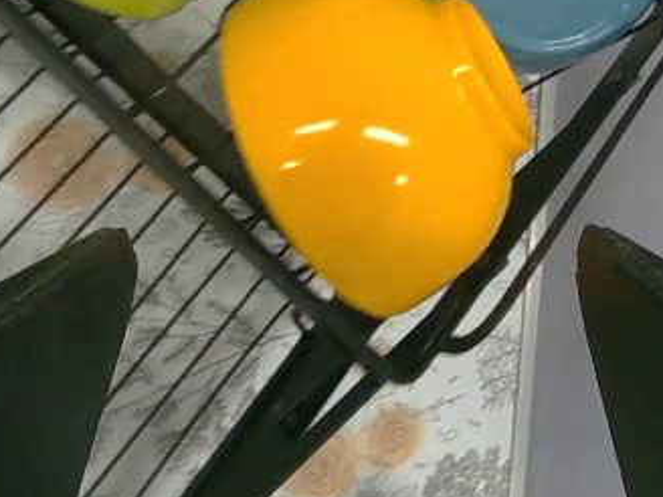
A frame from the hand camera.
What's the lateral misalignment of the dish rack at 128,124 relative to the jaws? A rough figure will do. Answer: Left: 6 cm
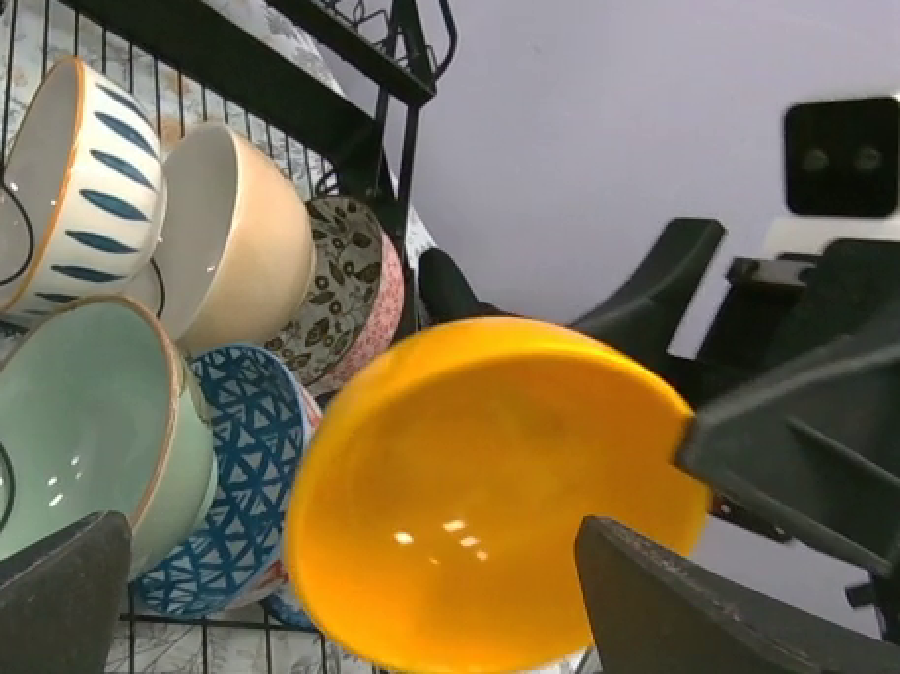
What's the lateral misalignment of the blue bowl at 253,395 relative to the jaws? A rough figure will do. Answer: Left: 5 cm
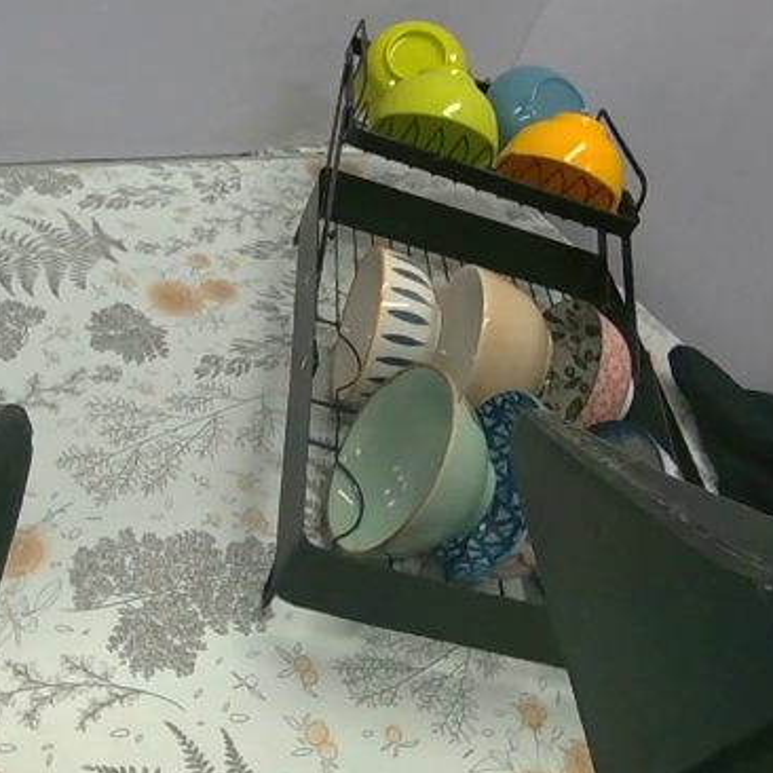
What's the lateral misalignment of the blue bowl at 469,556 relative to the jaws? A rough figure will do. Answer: Right: 11 cm
